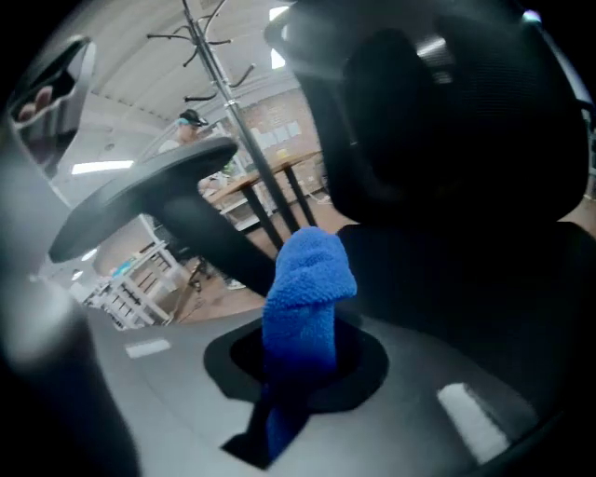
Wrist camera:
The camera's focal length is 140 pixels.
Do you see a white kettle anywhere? no
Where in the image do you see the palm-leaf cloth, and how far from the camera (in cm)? not in this picture
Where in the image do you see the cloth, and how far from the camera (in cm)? x=306, y=291, 6.8 cm
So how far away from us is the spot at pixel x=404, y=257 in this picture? 16.7 cm
